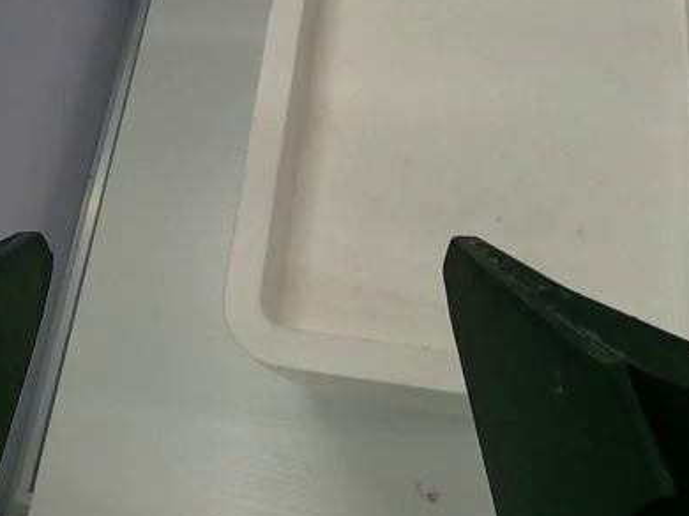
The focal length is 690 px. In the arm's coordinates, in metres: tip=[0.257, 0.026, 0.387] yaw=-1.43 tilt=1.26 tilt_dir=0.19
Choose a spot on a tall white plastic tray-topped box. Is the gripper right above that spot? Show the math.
Tall white plastic tray-topped box: pixel (499, 62)
Going straight down, the gripper lands at: (297, 325)
Error right in the image ≈ 0.088 m
Error up in the image ≈ 0.118 m
Image right, in the arm's axes = (cos(yaw), sin(yaw)) = (cos(-1.43), sin(-1.43)) = (0.140, -0.990)
Image up, in the arm's axes = (-sin(yaw), cos(yaw)) = (0.990, 0.140)
Move = error right × image right + error up × image up = 0.088 × (0.140, -0.990) + 0.118 × (0.990, 0.140) = (0.129, -0.071) m
Target = tip + move = (0.257, 0.026) + (0.129, -0.071) = (0.386, -0.045) m
Length of the move = √(0.129² + (-0.071)²) = 0.147 m
Lined up (within 0.02 m)? 0.147 ≥ 0.02, so no
